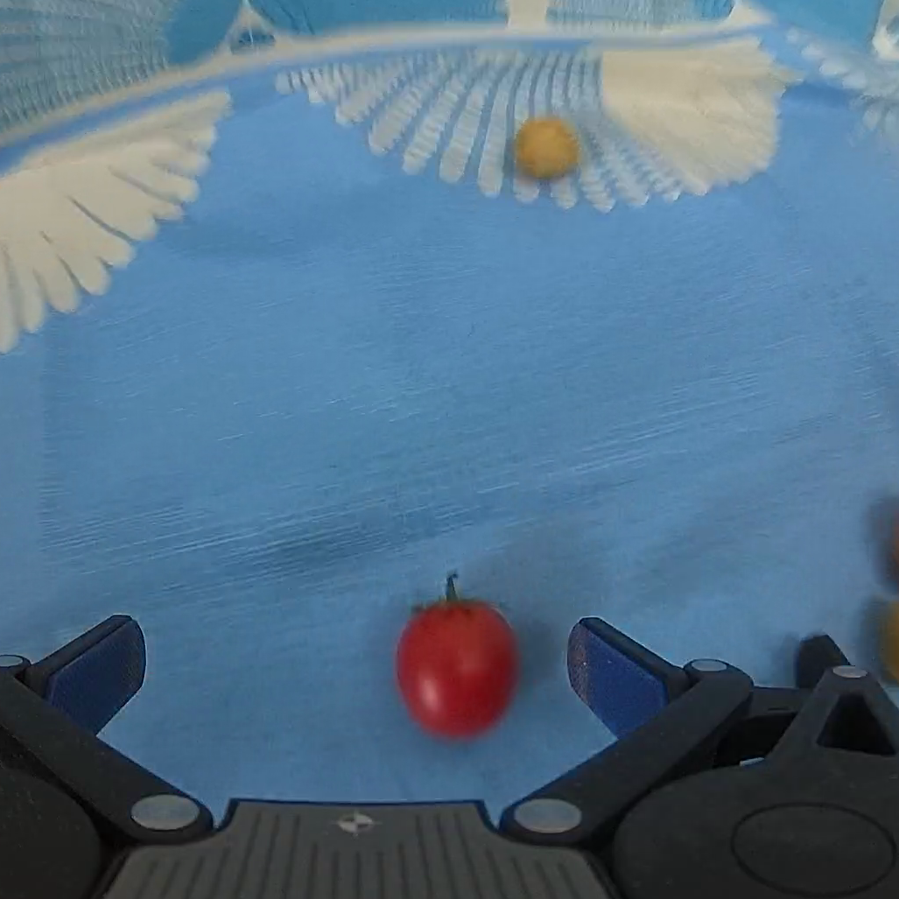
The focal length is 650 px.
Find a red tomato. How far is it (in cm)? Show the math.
Pixel: (459, 653)
Opposite edges: (418, 723), (496, 609)
Size in the image = √((496 - 418)² + (723 - 609)²) = 138 px
Physical size ≈ 3.1 cm
Distance = focal length · physical size / size in the image = 650 · 3.1 / 138 = 14.6 cm
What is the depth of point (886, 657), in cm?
13.6
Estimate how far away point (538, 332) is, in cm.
19.3
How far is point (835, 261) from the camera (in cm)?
19.6
